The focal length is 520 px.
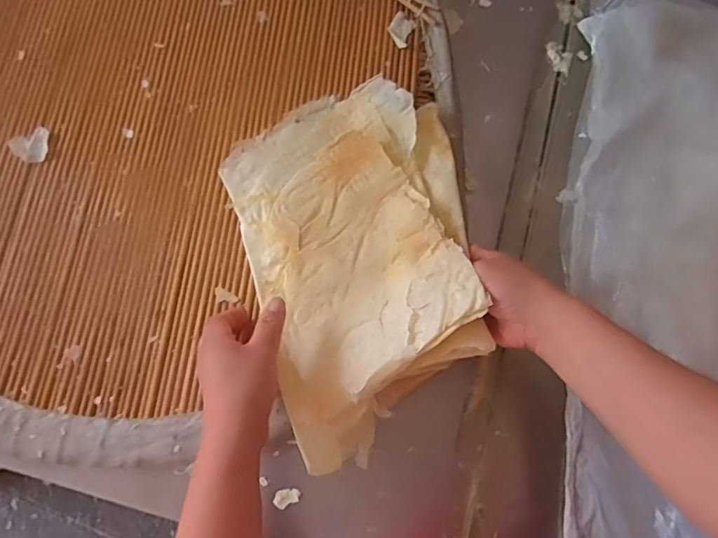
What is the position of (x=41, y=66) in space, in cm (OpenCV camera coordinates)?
(-37.4, -24.0, 61.8)

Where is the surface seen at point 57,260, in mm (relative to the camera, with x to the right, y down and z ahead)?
(-322, -9, 560)

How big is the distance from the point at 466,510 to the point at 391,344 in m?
0.192

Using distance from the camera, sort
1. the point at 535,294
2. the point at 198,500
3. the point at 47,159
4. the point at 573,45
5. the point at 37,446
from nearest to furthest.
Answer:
the point at 198,500, the point at 535,294, the point at 37,446, the point at 47,159, the point at 573,45

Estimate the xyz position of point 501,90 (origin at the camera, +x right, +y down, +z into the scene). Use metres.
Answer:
(0.179, -0.224, 0.655)

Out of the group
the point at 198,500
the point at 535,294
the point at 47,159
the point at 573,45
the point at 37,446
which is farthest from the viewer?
the point at 573,45

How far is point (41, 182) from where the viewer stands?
0.578m

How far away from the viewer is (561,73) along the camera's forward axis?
0.671 meters

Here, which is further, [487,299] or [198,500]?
[487,299]

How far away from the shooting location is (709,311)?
0.544m

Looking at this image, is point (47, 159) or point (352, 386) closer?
point (352, 386)

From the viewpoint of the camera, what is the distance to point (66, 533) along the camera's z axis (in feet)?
3.905

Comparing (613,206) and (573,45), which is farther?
(573,45)

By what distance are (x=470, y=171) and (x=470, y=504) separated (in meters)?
0.364

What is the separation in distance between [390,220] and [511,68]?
0.293m

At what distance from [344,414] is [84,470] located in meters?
0.262

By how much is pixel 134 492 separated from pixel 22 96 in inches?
18.13

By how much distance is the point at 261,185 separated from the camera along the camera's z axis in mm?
566

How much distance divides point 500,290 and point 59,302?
44.6 centimetres

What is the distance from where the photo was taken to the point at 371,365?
17.99 inches

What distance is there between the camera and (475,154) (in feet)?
2.055

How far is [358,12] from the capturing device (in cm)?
66.0

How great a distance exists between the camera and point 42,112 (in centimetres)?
60.1
